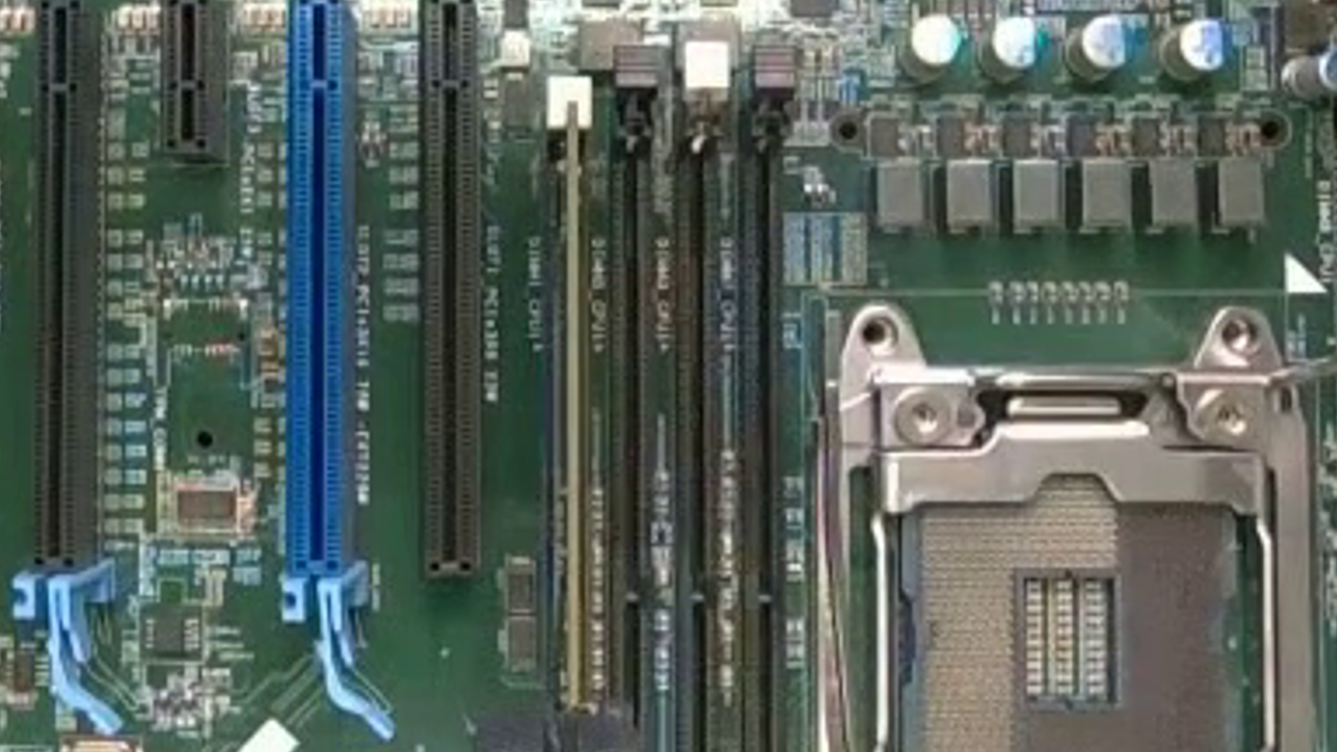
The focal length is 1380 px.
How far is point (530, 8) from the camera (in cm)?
22.1
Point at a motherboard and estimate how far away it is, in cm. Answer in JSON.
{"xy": [492, 248], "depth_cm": 21.9}
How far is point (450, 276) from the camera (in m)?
0.22
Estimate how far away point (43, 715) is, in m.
0.22
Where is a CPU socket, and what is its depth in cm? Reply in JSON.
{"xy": [1081, 544], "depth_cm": 21.1}
